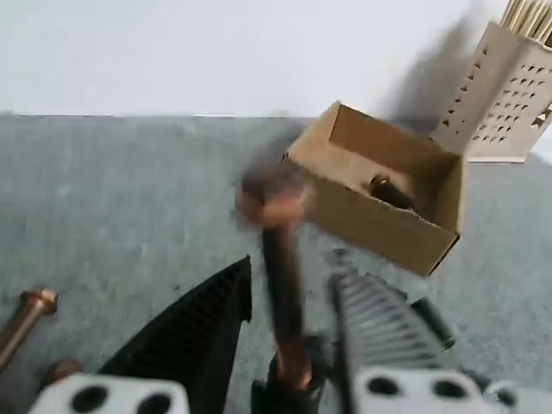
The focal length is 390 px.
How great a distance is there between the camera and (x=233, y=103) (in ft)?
1.462

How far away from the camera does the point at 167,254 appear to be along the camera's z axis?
278 mm

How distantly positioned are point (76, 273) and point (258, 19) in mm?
294

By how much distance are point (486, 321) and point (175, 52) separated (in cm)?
36.2

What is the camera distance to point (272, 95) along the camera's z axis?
0.459 m

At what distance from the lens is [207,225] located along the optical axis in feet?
1.015

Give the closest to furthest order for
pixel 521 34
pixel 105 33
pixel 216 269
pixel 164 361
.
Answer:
1. pixel 164 361
2. pixel 216 269
3. pixel 105 33
4. pixel 521 34

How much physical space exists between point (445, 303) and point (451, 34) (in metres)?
0.373

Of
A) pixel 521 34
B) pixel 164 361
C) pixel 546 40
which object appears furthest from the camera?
pixel 546 40

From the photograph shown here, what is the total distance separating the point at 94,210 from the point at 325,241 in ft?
0.601

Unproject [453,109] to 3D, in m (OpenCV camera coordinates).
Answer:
(0.233, -0.128, 0.515)

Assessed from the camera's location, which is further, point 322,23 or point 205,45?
point 322,23

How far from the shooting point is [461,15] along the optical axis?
0.494 m

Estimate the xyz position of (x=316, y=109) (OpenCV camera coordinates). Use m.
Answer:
(0.052, -0.124, 0.503)

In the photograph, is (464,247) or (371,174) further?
(371,174)

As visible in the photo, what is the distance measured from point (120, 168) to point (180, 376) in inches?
11.38

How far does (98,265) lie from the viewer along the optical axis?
0.257m

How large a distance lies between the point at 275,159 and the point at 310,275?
0.156 m

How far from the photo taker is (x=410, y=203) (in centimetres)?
37.5

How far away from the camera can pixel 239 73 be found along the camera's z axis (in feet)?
1.392

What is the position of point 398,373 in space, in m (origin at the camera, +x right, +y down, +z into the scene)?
(0.023, 0.031, 0.073)

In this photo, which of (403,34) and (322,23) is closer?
(322,23)

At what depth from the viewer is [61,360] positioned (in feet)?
0.676
